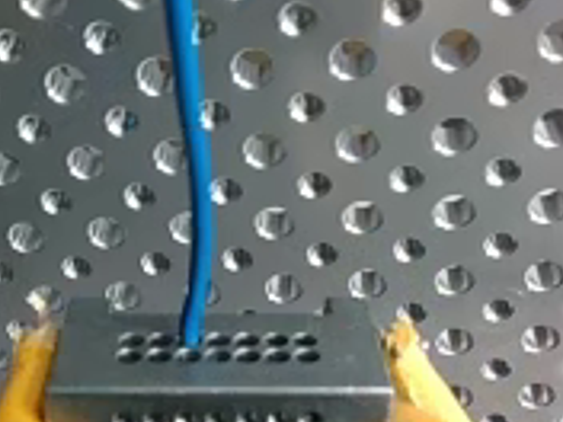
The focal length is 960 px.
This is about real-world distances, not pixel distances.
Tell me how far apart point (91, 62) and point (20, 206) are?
0.043 meters

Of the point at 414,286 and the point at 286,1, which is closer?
the point at 286,1

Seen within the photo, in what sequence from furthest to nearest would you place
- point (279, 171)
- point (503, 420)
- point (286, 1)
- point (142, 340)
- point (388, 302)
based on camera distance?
point (503, 420)
point (388, 302)
point (279, 171)
point (286, 1)
point (142, 340)

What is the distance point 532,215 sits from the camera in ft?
0.718

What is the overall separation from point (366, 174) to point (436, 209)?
0.063 ft

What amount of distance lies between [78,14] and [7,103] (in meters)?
0.028

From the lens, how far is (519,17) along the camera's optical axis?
191mm

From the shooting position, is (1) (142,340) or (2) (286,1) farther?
(2) (286,1)

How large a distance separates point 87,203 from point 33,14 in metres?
0.048

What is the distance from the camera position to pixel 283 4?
19.0 cm

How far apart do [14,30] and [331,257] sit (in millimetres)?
89

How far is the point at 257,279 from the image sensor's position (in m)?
0.233

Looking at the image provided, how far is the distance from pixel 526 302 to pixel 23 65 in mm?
128

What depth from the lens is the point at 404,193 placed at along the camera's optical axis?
216mm

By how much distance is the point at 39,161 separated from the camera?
0.702 feet

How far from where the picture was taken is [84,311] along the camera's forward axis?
0.398 ft

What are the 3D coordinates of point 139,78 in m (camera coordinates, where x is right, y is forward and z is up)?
(-0.030, 0.201, 0.028)

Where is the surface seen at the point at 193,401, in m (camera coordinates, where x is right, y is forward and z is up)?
(-0.010, 0.109, -0.022)

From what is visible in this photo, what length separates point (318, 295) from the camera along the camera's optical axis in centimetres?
23.6

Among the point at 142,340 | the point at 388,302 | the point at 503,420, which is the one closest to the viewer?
the point at 142,340

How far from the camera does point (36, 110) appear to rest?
8.11 inches

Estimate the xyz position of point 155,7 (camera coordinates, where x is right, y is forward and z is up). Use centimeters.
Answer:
(-2.5, 19.1, 4.0)
